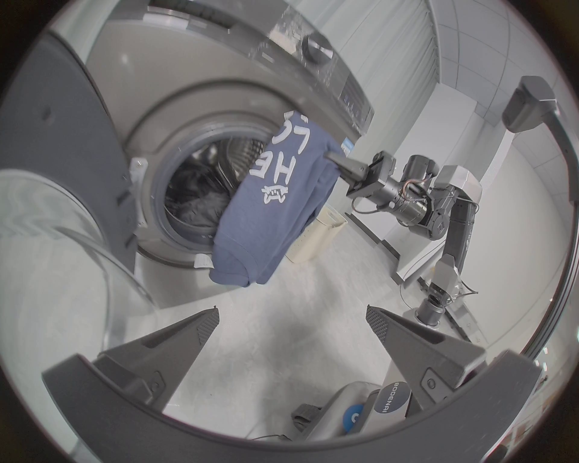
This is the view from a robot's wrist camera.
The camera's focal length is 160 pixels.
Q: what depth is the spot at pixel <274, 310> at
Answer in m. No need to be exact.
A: ~0.67m
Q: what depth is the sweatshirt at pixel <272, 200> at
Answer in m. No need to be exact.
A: ~0.23m
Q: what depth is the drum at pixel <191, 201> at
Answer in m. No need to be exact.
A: ~0.51m
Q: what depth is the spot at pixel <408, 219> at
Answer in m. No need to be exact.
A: ~0.25m
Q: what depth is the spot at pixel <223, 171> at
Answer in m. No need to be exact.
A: ~0.55m
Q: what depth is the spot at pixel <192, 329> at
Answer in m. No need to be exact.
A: ~0.07m
